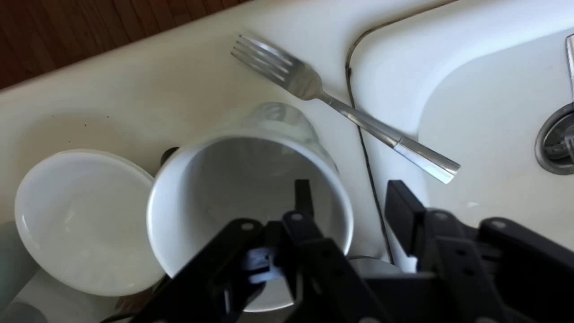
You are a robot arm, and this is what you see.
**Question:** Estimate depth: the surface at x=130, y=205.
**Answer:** 0.293 m

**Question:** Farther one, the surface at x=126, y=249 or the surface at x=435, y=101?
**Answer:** The surface at x=435, y=101

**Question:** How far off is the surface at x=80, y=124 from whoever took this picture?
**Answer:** 0.288 m

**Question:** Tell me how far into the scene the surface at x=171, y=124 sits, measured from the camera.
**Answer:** 0.285 m

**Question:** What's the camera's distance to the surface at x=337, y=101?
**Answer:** 0.261 m

